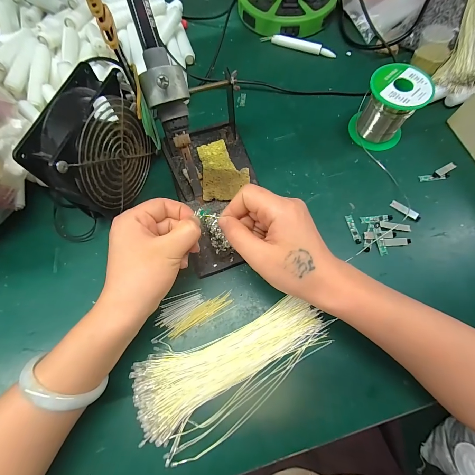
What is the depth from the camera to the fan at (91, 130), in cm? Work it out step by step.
Edge pixels: (121, 70), (40, 180)
True size across the view ~ 14.4 cm
Size in the image = sqrt((121 - 40)**2 + (180 - 70)**2) = 137 px
Focal length ~ 250 px
Depth = focal length * true size / size in the image = 250 * 14.4 / 137 = 26.3 cm
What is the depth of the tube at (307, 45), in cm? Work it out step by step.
Edge pixels: (270, 38), (335, 54)
True size across the view ~ 10.6 cm
Size in the image = sqrt((335 - 270)**2 + (54 - 38)**2) = 67 px
Depth = focal length * true size / size in the image = 250 * 10.6 / 67 = 39.6 cm
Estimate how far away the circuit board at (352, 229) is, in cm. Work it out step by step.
Edge pixels: (347, 215), (359, 244)
True size across the view ~ 3.7 cm
Size in the image = sqrt((359 - 347)**2 + (244 - 215)**2) = 31 px
Depth = focal length * true size / size in the image = 250 * 3.7 / 31 = 29.8 cm
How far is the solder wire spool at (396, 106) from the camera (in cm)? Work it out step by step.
Edge pixels: (417, 68), (357, 144)
True size across the view ~ 11.9 cm
Size in the image = sqrt((417 - 357)**2 + (144 - 68)**2) = 97 px
Depth = focal length * true size / size in the image = 250 * 11.9 / 97 = 30.7 cm
